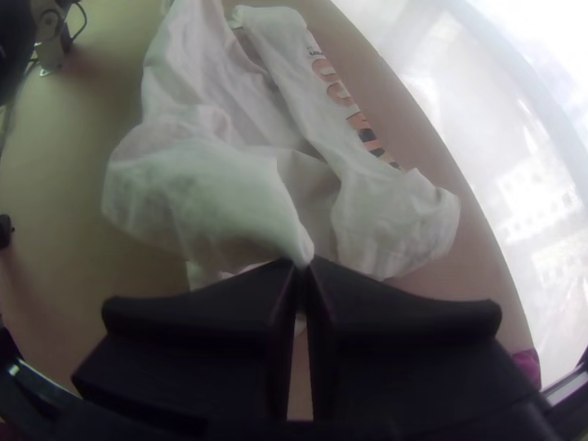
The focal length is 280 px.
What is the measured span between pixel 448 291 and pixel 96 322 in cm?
44.3

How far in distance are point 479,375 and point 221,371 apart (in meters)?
0.044

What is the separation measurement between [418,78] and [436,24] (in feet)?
0.589

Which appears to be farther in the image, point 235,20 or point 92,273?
point 235,20

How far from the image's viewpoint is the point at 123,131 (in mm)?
313

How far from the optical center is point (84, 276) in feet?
0.794

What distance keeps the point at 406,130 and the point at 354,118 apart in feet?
0.360

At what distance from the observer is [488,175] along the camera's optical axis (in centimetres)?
58.5

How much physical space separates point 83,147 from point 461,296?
0.571 meters

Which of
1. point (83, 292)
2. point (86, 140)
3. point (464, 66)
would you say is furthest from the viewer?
point (464, 66)

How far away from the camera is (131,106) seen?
12.95 inches

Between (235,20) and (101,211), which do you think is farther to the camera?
(235,20)

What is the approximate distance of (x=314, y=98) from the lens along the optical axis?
38.8 cm

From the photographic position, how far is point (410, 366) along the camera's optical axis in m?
0.041

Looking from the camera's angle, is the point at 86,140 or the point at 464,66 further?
the point at 464,66

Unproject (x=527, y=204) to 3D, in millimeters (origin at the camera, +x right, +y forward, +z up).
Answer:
(559, 502, 19)

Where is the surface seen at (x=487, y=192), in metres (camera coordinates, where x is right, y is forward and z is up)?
(0.500, 0.598, 0.059)

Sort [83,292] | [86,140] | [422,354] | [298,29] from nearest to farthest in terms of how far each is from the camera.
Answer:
[422,354]
[83,292]
[86,140]
[298,29]

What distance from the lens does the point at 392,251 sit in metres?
0.275

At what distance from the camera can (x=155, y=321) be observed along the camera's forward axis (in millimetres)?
42

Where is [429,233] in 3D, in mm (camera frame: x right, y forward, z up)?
(151, 288, -18)

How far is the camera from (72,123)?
293mm

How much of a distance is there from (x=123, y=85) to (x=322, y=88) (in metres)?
0.321
